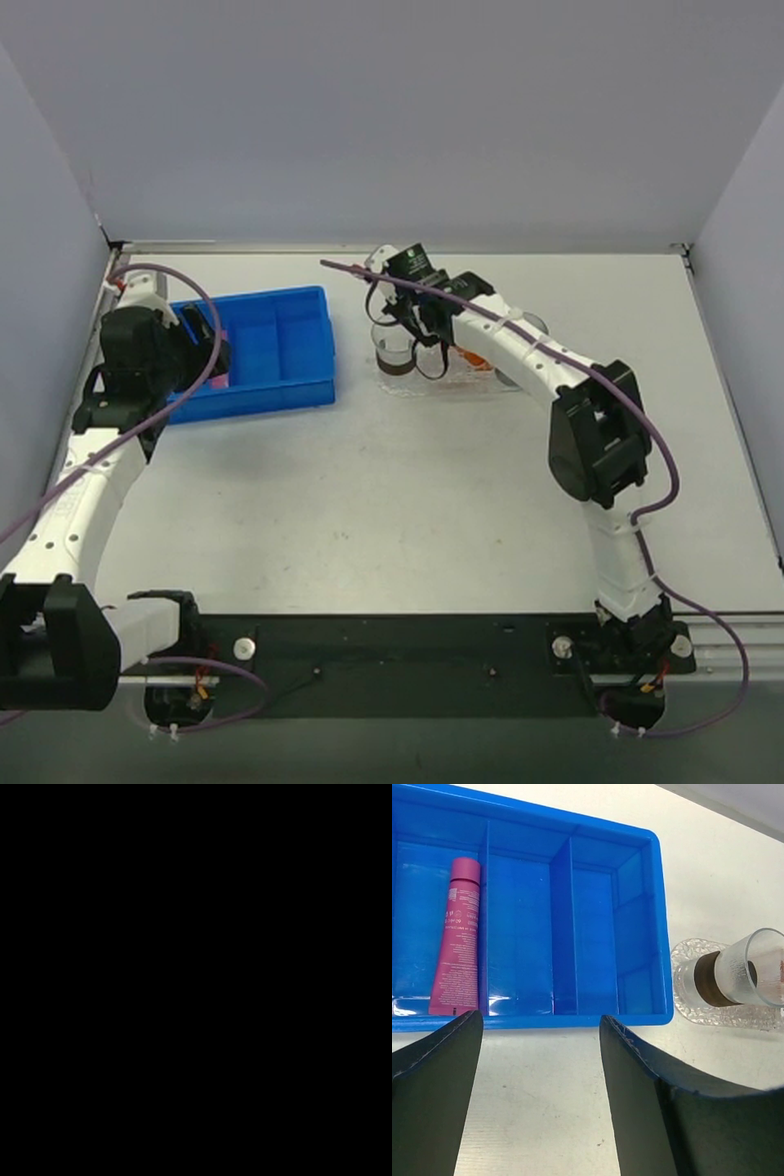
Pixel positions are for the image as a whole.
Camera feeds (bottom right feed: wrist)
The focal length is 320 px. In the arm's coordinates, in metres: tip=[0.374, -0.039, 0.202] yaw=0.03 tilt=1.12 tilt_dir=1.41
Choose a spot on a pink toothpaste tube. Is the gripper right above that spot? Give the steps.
Pink toothpaste tube: pixel (458, 940)
Where the gripper would land: (495, 1031)
Gap right in the picture: about -0.028 m
Gap up in the picture: about 0.086 m
Picture right, in the arm's axes = (cos(yaw), sin(yaw)) = (cos(0.03), sin(0.03)) = (1.000, 0.030)
Picture up, in the arm's axes = (-sin(yaw), cos(yaw)) = (-0.030, 1.000)
Move = gap right * picture right + gap up * picture up = -0.028 * (1.000, 0.030) + 0.086 * (-0.030, 1.000) = (-0.031, 0.085) m
Target = tip + move = (0.374, -0.039) + (-0.031, 0.085) = (0.343, 0.046) m
Distance to move = sqrt((-0.031)^2 + 0.085^2) = 0.090 m
Lined up (within 0.02 m)? 0.090 >= 0.02, so no
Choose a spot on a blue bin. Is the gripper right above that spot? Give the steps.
Blue bin: pixel (654, 931)
Where the gripper would land: (495, 1031)
Gap right in the picture: about 0.155 m
Gap up in the picture: about 0.103 m
Picture right, in the arm's axes = (cos(yaw), sin(yaw)) = (cos(0.03), sin(0.03)) = (1.000, 0.030)
Picture up, in the arm's axes = (-sin(yaw), cos(yaw)) = (-0.030, 1.000)
Move = gap right * picture right + gap up * picture up = 0.155 * (1.000, 0.030) + 0.103 * (-0.030, 1.000) = (0.152, 0.108) m
Target = tip + move = (0.374, -0.039) + (0.152, 0.108) = (0.526, 0.069) m
Distance to move = sqrt(0.152^2 + 0.108^2) = 0.186 m
Lined up (within 0.02 m)? 0.186 >= 0.02, so no
